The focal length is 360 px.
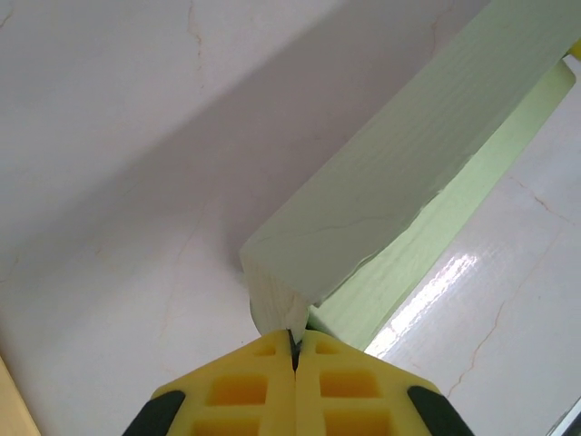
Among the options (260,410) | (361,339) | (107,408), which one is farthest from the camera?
(107,408)

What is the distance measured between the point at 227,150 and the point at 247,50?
0.07 meters

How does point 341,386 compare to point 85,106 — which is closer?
point 341,386

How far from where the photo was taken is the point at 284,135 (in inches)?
8.97

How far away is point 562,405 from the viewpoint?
0.24 meters

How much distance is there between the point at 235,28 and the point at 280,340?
0.21 m

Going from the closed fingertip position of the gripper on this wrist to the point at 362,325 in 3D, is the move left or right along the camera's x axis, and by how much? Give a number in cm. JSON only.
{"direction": "right", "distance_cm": 2.5}

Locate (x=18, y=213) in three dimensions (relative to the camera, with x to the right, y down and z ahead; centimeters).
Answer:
(-15.4, -0.3, 20.0)

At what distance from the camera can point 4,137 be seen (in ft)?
0.66

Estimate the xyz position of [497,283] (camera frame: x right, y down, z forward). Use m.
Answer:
(0.141, 0.045, 0.243)

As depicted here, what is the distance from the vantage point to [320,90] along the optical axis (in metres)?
0.23

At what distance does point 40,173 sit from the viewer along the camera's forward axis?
20.4cm

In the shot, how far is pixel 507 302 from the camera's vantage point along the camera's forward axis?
0.24 metres

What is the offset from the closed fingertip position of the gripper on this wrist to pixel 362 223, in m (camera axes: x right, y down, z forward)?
(0.017, -0.033, -0.002)

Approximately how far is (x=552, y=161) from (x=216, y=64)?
0.808 feet

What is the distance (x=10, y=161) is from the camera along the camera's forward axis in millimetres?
202

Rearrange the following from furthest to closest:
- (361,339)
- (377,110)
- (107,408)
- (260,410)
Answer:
(377,110), (107,408), (361,339), (260,410)

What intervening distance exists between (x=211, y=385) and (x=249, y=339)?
15.5 cm

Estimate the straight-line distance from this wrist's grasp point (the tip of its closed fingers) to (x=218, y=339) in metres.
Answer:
0.13

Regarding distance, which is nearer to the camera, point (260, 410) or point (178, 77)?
point (260, 410)

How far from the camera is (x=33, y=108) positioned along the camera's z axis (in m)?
0.21

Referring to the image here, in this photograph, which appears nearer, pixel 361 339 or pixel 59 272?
pixel 361 339

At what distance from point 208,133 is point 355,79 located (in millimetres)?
104

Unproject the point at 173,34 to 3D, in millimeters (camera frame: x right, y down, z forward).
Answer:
(-74, -115, 223)

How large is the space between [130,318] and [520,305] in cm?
25.4

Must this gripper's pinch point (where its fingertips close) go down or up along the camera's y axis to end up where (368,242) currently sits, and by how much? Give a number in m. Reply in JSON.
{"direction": "up", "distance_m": 0.029}

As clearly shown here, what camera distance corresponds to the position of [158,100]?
0.22m
